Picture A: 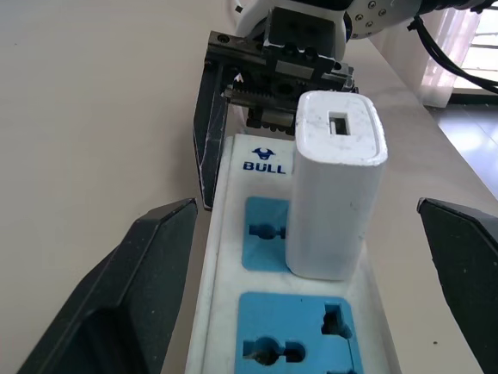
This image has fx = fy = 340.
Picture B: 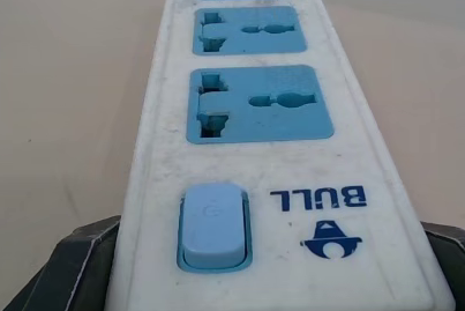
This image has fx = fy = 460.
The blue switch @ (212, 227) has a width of 0.011 m.
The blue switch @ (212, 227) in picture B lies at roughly 0.075 m from the camera.
